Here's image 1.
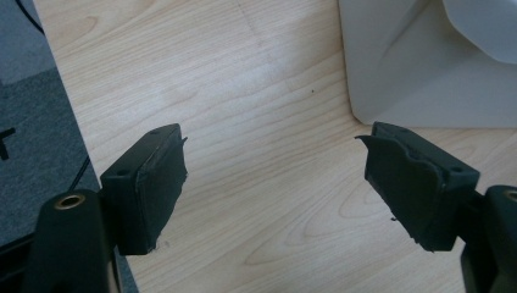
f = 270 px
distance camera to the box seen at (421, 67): 13 centimetres
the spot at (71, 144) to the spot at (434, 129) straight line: 100 centimetres
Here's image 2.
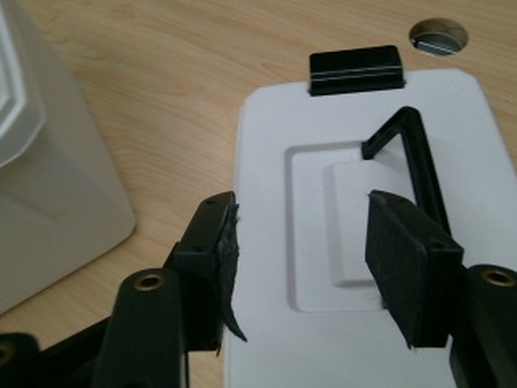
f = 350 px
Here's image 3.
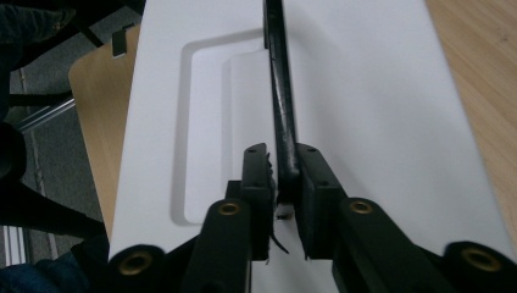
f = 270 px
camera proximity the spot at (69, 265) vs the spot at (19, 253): the spot at (69, 265)
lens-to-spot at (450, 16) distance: 29 centimetres
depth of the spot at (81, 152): 114 centimetres
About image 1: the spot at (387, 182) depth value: 9 centimetres
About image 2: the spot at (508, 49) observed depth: 28 centimetres
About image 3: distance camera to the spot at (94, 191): 107 centimetres
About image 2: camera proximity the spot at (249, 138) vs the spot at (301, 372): the spot at (301, 372)
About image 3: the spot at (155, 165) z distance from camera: 14 centimetres
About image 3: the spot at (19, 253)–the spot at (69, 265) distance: 97 centimetres
